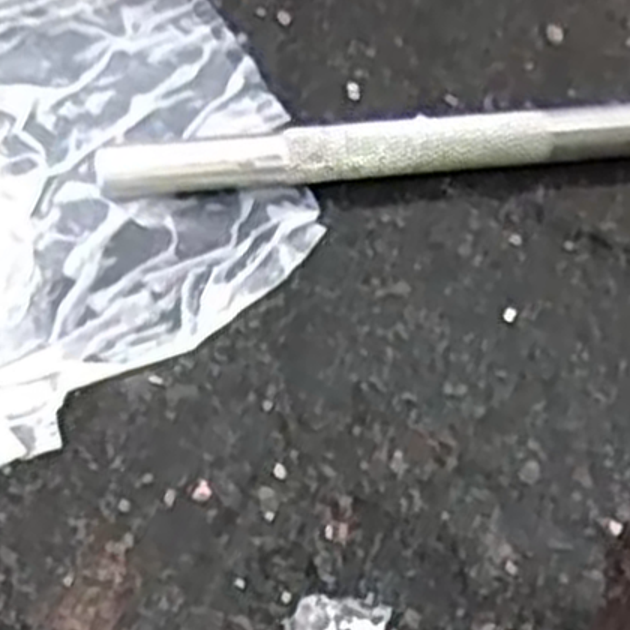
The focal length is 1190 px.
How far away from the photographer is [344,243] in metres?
0.179

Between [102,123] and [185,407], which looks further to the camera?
[102,123]

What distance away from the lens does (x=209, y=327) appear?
17.1cm

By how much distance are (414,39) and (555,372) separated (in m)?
0.063

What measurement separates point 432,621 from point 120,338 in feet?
0.192

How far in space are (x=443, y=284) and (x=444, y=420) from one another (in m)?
0.022

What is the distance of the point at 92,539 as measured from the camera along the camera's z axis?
0.509 feet

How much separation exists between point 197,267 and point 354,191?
0.089ft

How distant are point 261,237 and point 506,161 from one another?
3.9 cm

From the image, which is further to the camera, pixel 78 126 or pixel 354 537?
pixel 78 126

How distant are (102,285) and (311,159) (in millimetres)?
36

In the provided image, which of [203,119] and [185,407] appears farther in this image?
[203,119]

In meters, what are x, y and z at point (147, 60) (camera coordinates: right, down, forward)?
(-0.027, -0.042, 0.194)

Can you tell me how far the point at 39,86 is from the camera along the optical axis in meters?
0.190

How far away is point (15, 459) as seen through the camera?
160mm

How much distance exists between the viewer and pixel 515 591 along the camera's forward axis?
0.154 meters

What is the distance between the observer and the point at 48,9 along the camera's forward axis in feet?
0.649

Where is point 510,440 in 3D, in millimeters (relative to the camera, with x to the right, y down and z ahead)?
(27, 17, 164)

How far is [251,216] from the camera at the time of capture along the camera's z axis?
0.181 metres

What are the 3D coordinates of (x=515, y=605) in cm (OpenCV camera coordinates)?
(2.6, 3.7, 15.3)

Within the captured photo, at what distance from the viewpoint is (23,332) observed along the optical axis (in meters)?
0.169
